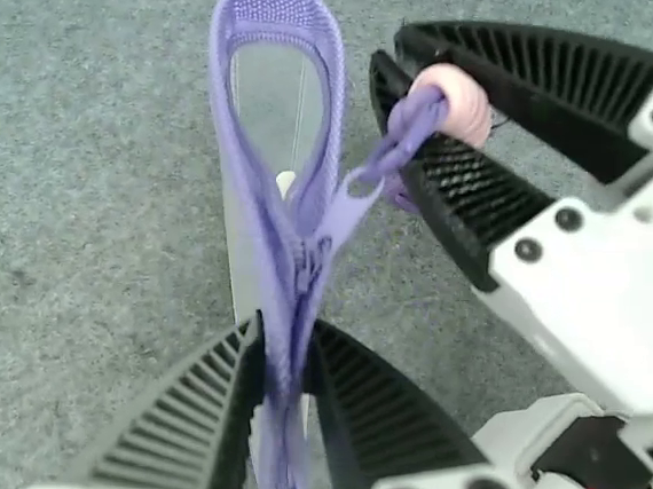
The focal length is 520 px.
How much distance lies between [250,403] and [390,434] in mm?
34

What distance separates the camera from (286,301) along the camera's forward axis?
123 mm

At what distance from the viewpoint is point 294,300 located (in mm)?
123

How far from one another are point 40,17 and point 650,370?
0.450 meters

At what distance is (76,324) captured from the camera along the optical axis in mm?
310

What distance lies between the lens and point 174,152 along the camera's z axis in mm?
363

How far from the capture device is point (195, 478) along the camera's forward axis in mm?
79

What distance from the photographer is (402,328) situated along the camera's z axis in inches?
13.28

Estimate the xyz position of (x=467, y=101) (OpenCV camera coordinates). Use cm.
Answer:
(3.9, -3.9, 14.3)

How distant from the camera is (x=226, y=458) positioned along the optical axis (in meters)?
0.088

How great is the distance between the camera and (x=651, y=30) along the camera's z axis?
0.472 meters

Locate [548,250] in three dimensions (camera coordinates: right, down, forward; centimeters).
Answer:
(4.8, 0.1, 11.3)

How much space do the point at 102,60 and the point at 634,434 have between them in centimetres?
40.1

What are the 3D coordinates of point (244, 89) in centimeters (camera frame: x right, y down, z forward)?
(-6.2, -11.7, 39.1)

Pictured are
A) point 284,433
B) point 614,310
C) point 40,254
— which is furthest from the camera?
point 40,254

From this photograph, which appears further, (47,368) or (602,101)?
(47,368)

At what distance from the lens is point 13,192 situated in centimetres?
33.6

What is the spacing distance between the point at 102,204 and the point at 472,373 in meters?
0.266

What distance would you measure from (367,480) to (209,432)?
0.028 m

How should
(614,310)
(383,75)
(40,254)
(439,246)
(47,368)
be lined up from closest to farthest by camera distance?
(614,310), (383,75), (47,368), (40,254), (439,246)

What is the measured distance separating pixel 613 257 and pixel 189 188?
0.958 feet

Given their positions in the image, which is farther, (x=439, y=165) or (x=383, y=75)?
(x=383, y=75)

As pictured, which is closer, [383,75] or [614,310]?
[614,310]
